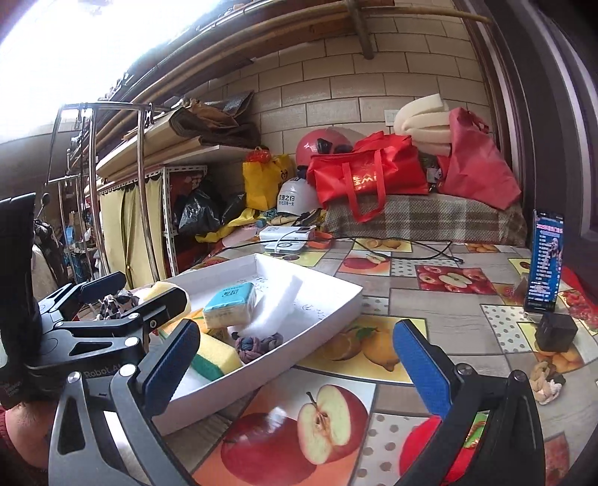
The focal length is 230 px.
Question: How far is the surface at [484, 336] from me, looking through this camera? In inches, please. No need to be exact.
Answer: About 8 inches.

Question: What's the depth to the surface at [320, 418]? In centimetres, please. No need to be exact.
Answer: 16 centimetres from the camera.

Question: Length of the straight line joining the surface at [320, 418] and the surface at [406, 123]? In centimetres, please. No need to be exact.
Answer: 88 centimetres or so.

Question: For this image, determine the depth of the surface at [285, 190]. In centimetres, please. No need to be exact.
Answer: I'd say 96 centimetres.

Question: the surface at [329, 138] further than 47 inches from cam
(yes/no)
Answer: no

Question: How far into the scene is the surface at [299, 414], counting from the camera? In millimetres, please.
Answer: The surface at [299, 414] sits about 162 millimetres away.

